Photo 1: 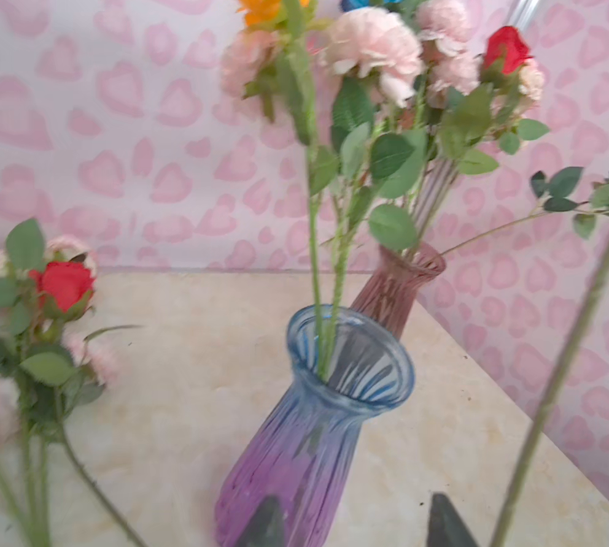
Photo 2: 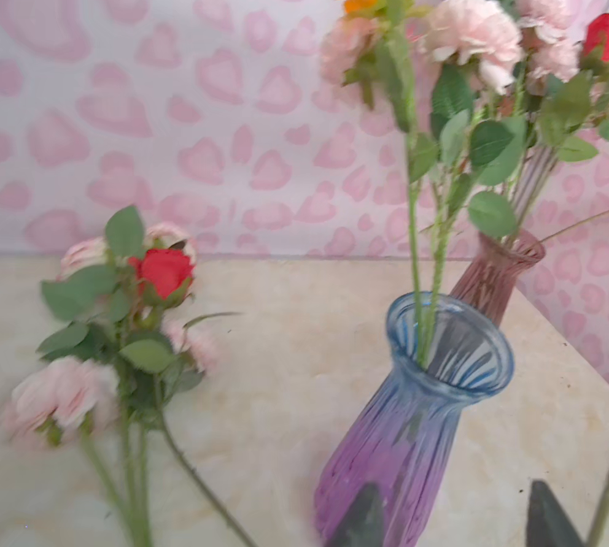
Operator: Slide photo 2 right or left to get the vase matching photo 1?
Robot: Left.
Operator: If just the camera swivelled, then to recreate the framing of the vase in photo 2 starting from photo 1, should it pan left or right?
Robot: Left.
